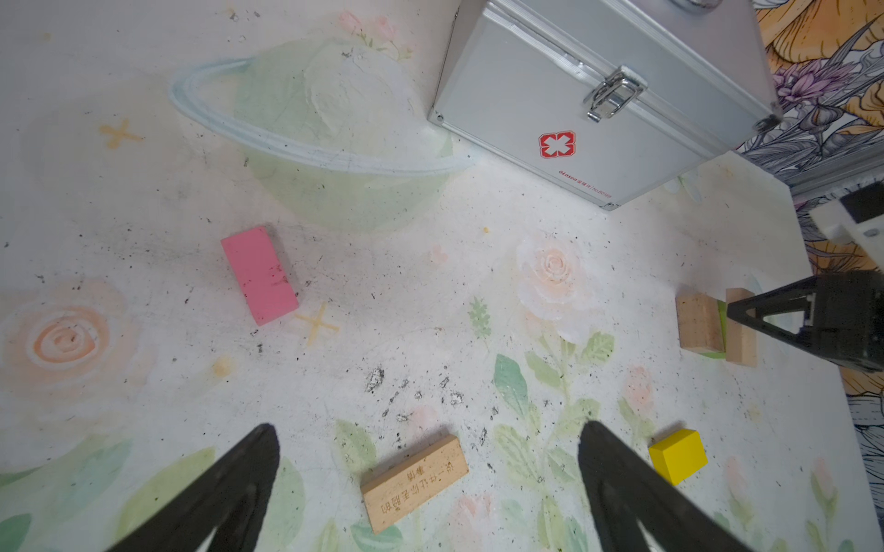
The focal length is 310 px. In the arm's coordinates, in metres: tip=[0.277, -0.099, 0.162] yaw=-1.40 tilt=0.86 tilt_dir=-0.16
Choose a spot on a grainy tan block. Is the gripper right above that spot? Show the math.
Grainy tan block: at (400, 489)
Spot straight below the gripper: (354, 408)
Error right in the image ~ 0.032 m
Error up in the image ~ -0.048 m
Image right, in the arm's axes = (cos(yaw), sin(yaw)) = (cos(-1.40), sin(-1.40)) = (0.170, -0.985)
Image up, in the arm's axes = (-sin(yaw), cos(yaw)) = (0.985, 0.170)
Move = error right * image right + error up * image up = 0.032 * (0.170, -0.985) + (-0.048) * (0.985, 0.170) = (-0.042, -0.040) m
Goal = tip + move = (0.277, -0.099) + (-0.042, -0.040) = (0.235, -0.139) m
Length of the move = sqrt((-0.042)**2 + (-0.040)**2) = 0.058 m
Lined up (within 0.02 m)? 0.058 >= 0.02, so no
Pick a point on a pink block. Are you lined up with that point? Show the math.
Pink block: at (262, 278)
Spot straight below the gripper: (354, 408)
Error right in the image ~ -0.070 m
Error up in the image ~ 0.081 m
Image right, in the arm's axes = (cos(yaw), sin(yaw)) = (cos(-1.40), sin(-1.40)) = (0.170, -0.985)
Image up, in the arm's axes = (-sin(yaw), cos(yaw)) = (0.985, 0.170)
Move = error right * image right + error up * image up = -0.070 * (0.170, -0.985) + 0.081 * (0.985, 0.170) = (0.068, 0.083) m
Goal = tip + move = (0.277, -0.099) + (0.068, 0.083) = (0.345, -0.016) m
Length of the move = sqrt(0.068**2 + 0.083**2) = 0.107 m
Lined up (within 0.02 m)? 0.107 >= 0.02, so no
